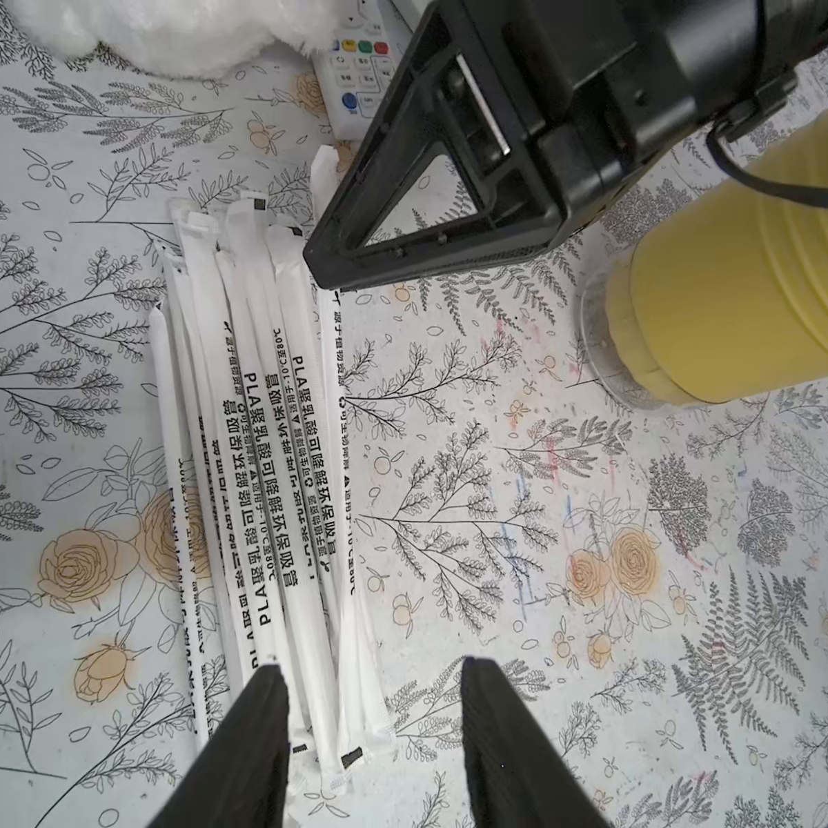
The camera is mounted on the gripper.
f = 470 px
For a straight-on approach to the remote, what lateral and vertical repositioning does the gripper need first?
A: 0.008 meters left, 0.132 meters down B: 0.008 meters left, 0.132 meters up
B: 0.008 meters left, 0.132 meters up
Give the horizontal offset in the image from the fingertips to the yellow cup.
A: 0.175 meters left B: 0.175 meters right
B: 0.175 meters right
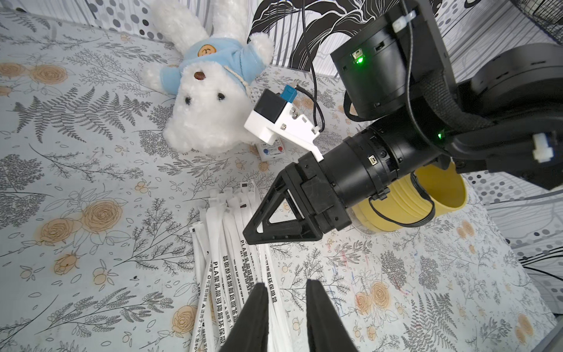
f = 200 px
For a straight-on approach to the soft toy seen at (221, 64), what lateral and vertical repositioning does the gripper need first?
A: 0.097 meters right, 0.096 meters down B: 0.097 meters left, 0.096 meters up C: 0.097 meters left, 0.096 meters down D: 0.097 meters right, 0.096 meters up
B: 0.097 meters left, 0.096 meters up
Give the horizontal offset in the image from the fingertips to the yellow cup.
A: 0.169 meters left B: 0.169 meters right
B: 0.169 meters right
